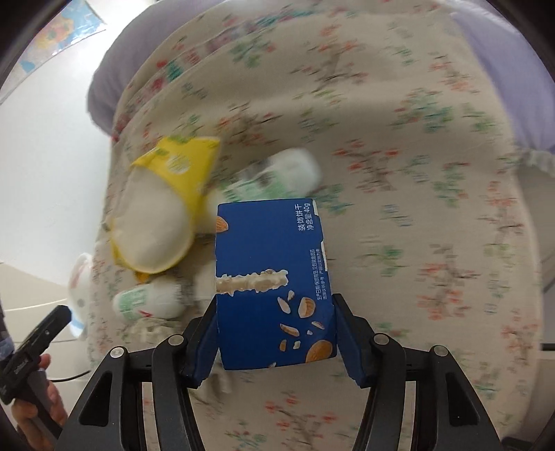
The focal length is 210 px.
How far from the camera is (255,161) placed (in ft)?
0.63

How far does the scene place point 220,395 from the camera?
143 millimetres

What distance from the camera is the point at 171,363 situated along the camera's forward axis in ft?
0.20

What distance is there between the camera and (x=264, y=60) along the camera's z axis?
0.12 m

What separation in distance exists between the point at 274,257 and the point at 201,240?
113 millimetres

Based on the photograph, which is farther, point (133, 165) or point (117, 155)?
point (117, 155)

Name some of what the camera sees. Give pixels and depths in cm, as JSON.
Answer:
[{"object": "flowered bedspread", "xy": [416, 173], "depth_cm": 15.0}, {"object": "blue biscuit box", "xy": [272, 281], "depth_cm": 10.5}, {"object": "yellow bag", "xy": [167, 205], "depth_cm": 12.6}]

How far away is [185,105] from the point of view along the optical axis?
0.487 feet

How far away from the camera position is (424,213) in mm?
140

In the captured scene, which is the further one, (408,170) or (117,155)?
(117,155)

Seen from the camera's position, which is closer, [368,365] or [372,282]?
[368,365]

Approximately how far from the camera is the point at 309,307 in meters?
0.10

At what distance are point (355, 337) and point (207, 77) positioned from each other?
0.664 ft

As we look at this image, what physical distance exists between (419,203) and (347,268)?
0.08 metres

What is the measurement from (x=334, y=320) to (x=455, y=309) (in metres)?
0.10

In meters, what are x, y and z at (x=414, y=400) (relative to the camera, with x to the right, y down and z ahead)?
(0.097, 0.113, 0.099)

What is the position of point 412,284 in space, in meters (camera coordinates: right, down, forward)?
(0.095, 0.029, 0.129)

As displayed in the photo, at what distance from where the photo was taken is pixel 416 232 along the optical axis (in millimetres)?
139
